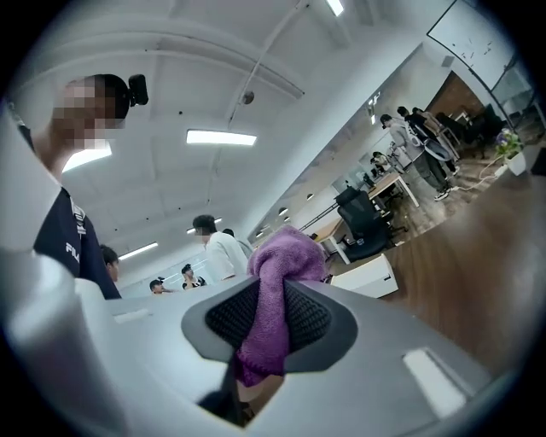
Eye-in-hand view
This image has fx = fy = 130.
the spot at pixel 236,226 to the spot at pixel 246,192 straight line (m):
2.11
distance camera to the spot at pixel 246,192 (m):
4.90
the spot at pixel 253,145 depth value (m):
3.47
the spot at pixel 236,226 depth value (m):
6.21
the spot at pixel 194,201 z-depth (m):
4.12
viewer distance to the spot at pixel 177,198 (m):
3.43
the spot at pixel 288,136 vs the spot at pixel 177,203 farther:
spot at pixel 177,203
